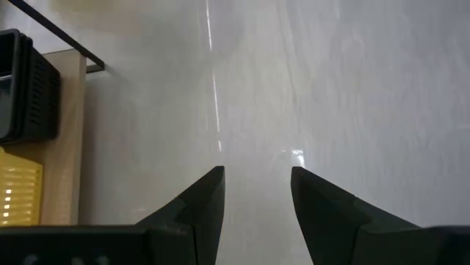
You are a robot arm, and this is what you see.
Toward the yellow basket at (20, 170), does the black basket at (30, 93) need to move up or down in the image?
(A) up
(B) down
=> (B) down
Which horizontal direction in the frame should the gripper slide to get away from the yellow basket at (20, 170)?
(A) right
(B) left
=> (A) right
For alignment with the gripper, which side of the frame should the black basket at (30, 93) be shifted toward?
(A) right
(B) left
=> (A) right
